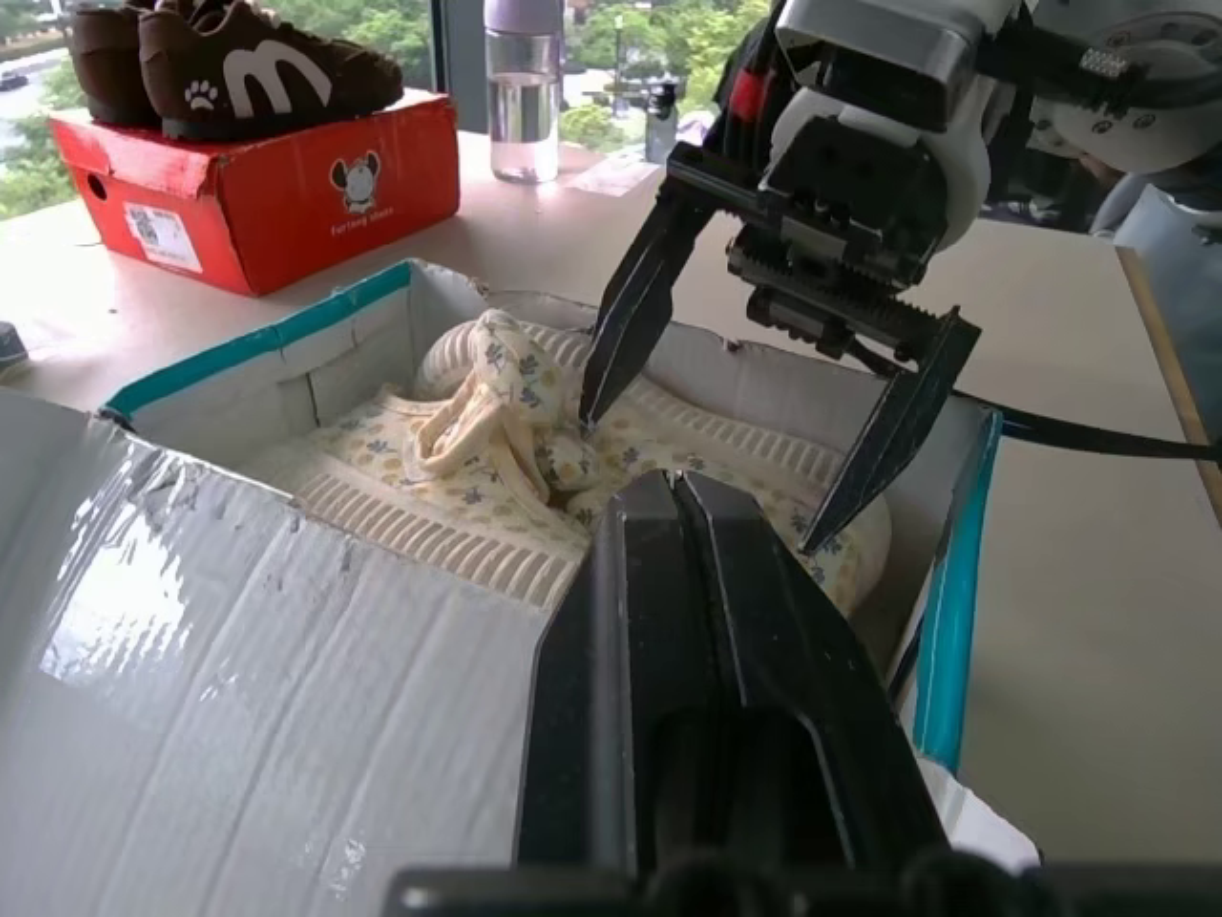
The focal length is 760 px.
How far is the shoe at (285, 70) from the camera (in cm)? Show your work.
True size ≈ 14.3 cm
Edge pixels: (142, 70), (400, 70)
Size in the image = 400 - 142 = 258 px
Depth = focal length × true size / size in the image = 760 × 14.3 / 258 = 42.1 cm
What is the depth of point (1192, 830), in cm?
21.1
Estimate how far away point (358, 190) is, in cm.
47.3
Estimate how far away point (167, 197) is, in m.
0.423
